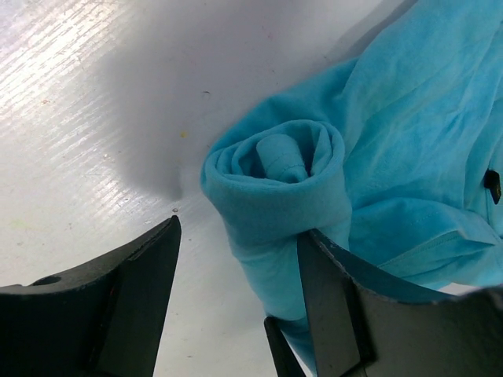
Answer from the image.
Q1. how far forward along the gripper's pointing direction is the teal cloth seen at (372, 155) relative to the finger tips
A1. About 3.8 cm.

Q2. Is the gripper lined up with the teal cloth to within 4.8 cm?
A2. No.

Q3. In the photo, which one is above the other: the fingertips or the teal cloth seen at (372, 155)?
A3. The teal cloth seen at (372, 155).

